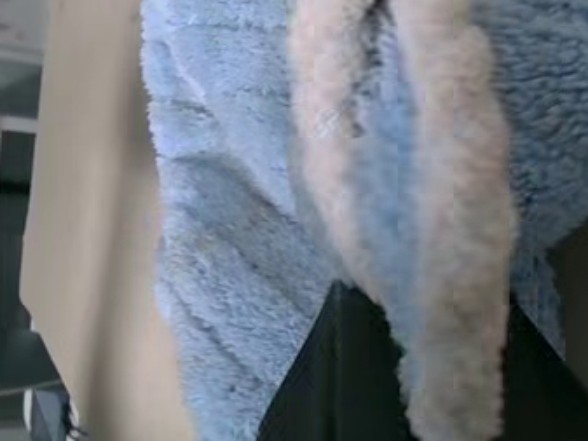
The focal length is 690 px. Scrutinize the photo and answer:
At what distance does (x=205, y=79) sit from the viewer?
126 millimetres

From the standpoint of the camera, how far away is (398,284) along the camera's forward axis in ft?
0.205

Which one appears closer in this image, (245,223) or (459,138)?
(459,138)

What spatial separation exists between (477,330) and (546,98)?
2.5 centimetres

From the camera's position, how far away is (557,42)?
66 mm

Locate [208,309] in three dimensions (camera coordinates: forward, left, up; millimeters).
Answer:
(114, 14, -15)

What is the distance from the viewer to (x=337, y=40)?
0.067m

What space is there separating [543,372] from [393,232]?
0.77 inches

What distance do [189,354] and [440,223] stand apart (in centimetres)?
6.6

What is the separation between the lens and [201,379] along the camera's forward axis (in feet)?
0.366

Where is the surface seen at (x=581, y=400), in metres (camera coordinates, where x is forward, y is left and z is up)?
(0.063, -0.027, -0.017)

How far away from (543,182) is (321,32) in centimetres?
2.8

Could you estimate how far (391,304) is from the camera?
63 mm

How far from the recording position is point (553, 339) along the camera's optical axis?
3.54 inches

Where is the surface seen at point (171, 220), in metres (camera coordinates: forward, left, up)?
(0.126, 0.022, 0.000)

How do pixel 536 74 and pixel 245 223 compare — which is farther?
pixel 245 223

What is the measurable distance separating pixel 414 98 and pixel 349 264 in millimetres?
17

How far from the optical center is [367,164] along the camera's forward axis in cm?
6.6

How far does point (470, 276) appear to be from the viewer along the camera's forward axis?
6.0 cm
